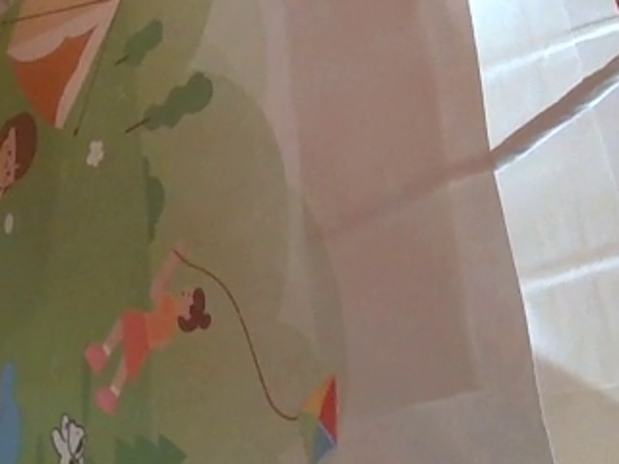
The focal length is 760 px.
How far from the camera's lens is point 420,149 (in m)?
0.15

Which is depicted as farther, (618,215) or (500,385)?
(618,215)

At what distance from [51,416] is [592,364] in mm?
161

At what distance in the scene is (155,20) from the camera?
0.22m

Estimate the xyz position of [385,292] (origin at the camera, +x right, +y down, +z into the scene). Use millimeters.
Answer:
(15, 12, 151)

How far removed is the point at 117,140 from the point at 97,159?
0.034 ft

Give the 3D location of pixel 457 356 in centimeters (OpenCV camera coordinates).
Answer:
(2.7, 2.2, 13.8)

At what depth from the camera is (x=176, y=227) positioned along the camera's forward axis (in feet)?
0.64

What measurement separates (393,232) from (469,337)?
0.03 meters

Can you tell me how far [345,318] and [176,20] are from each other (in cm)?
10.3

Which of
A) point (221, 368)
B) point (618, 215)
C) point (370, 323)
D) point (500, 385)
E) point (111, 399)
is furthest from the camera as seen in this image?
point (618, 215)

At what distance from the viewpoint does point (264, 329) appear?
172 mm

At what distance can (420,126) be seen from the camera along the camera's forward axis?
14.9 centimetres

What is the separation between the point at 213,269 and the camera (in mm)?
185

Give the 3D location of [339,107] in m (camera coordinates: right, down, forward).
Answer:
(0.006, -0.027, 0.165)

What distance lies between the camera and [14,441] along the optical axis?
0.761ft

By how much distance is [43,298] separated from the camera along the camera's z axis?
0.23 m

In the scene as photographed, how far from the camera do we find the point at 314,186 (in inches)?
6.59

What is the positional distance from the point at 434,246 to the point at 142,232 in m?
0.09

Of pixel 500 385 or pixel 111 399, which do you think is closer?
pixel 500 385

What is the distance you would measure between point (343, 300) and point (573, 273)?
10.5 centimetres

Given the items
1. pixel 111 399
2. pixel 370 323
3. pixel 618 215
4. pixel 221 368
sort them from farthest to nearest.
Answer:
pixel 618 215 > pixel 111 399 > pixel 221 368 > pixel 370 323
